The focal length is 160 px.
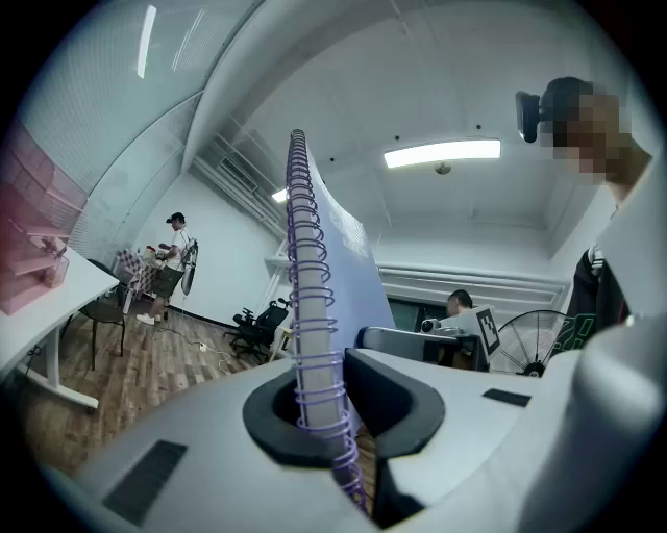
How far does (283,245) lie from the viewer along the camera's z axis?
3.919 m

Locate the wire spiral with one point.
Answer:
(311, 312)

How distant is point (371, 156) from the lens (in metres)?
2.009

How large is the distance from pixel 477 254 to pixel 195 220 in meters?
5.030

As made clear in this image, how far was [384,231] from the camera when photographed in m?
2.836

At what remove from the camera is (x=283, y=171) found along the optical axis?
8.998 ft

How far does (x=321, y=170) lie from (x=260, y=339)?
3.288m

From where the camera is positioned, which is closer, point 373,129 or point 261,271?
point 373,129

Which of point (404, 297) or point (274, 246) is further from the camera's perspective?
point (274, 246)

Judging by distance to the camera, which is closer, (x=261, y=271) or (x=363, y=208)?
(x=363, y=208)

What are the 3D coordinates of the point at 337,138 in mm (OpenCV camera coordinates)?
(19, -1956, 1955)

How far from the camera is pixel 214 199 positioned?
2.737 metres

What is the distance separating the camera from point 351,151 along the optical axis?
206.8cm

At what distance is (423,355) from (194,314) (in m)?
3.840

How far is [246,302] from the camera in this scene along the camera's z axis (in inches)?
137.49

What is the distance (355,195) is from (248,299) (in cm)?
338.3

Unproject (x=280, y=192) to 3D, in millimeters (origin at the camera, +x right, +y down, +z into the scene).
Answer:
(-964, -1364, 2516)

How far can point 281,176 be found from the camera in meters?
2.866
